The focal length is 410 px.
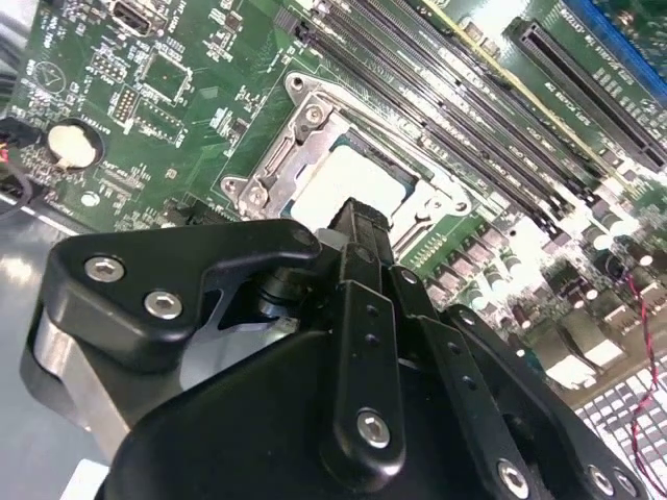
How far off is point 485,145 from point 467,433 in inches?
5.58

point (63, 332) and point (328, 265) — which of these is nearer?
point (63, 332)

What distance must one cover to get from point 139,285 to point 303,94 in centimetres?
12.4

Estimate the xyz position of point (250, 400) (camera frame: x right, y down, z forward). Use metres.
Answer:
(-0.013, 0.025, 0.067)

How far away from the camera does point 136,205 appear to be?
203 mm

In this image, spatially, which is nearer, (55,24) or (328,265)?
(328,265)

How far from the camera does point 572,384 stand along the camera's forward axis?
222mm

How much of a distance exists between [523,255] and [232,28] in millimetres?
174

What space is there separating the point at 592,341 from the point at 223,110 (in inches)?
8.49

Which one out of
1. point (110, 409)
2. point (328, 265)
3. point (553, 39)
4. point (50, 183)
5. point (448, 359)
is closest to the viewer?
point (110, 409)

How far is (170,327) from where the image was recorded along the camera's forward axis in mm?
69

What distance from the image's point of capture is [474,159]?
18.6 centimetres

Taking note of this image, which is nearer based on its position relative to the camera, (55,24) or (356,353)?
(356,353)

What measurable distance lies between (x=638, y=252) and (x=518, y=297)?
61 millimetres

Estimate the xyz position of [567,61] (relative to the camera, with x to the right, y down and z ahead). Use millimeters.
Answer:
(91, -71, 157)

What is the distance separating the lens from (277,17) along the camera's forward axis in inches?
5.64

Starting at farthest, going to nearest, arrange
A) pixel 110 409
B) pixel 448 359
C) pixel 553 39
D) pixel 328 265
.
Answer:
1. pixel 553 39
2. pixel 328 265
3. pixel 448 359
4. pixel 110 409

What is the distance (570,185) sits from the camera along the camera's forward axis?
0.187 m

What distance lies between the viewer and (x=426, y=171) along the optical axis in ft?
0.618

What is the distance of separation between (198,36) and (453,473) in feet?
0.560

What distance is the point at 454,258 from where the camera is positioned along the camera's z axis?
212mm

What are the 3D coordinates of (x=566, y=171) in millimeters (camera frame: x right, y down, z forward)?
(107, -34, 186)

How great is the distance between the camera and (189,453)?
0.055 meters
